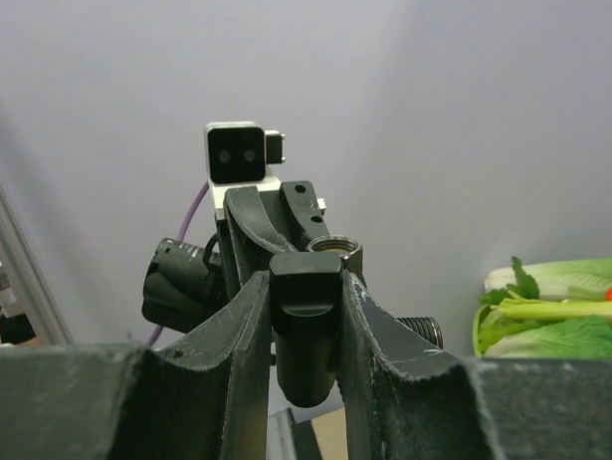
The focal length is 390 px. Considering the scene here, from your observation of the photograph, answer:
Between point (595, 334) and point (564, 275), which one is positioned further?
point (564, 275)

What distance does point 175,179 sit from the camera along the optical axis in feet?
2.037

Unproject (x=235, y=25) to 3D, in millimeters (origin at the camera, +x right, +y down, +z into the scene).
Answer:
(-106, -308, 590)

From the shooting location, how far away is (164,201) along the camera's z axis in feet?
2.052

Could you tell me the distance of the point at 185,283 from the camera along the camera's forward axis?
0.312 meters

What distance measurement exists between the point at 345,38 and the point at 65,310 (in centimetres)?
62.8

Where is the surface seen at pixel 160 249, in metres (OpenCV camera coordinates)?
(-0.119, 0.016, 0.322)

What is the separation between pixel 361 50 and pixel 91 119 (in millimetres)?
430

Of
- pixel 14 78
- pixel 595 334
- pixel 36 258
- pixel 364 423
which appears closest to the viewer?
pixel 364 423

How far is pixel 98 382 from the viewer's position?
3.2 cm

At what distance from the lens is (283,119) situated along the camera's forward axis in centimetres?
62.8

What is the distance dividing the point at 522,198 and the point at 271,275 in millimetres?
726

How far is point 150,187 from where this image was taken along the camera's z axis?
618 mm

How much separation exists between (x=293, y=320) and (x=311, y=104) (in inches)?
21.73

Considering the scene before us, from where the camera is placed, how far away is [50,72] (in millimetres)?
567

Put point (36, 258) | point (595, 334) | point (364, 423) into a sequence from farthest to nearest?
point (36, 258) > point (595, 334) > point (364, 423)

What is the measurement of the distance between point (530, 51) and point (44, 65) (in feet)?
2.541

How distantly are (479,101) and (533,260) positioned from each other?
1.075 ft

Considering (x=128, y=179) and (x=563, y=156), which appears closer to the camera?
(x=128, y=179)

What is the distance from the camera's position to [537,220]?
2.415 ft

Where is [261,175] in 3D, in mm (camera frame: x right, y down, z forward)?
(-34, -41, 298)

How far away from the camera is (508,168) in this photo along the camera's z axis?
0.705 metres

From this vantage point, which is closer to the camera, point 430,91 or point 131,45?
point 131,45
